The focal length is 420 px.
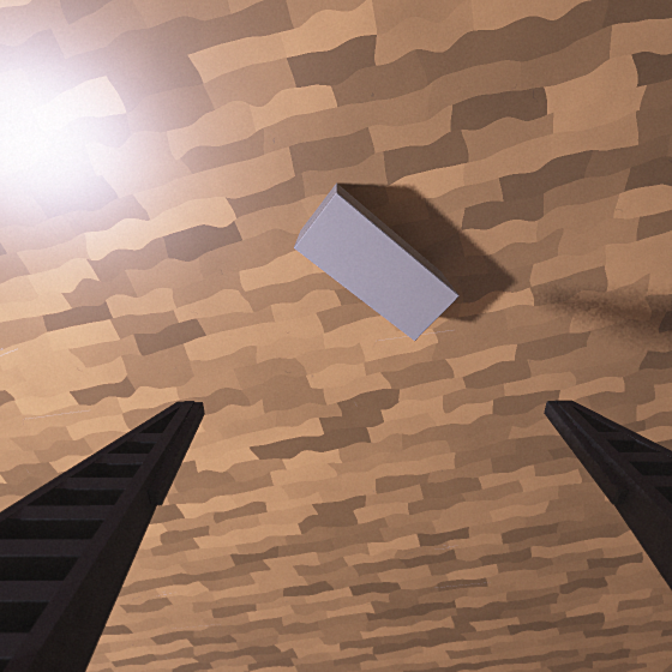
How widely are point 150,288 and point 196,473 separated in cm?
14.3

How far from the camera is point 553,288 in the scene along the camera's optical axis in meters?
0.246

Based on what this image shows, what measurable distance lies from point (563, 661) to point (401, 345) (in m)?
0.395

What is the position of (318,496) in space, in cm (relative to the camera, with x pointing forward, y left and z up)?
(31.8, 1.3, -12.2)

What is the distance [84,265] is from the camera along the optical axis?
0.241 m

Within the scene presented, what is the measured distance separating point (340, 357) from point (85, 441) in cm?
19.2

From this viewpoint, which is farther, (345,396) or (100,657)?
(100,657)

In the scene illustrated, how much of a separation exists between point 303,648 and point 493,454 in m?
0.281

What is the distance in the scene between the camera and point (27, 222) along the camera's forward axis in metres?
0.231

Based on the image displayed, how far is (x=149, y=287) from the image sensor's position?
247mm

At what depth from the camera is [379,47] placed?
0.196 m

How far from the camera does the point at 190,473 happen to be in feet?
1.012

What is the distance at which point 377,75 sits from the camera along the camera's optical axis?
0.657 ft

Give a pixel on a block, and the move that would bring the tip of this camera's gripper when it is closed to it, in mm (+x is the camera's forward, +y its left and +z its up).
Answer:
(375,263), offset (88, -8, 53)

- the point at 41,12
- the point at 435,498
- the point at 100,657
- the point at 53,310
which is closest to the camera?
the point at 41,12

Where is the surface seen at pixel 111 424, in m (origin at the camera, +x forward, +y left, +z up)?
(0.289, 0.155, -0.061)

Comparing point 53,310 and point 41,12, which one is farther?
point 53,310

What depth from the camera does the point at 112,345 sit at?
0.863 ft
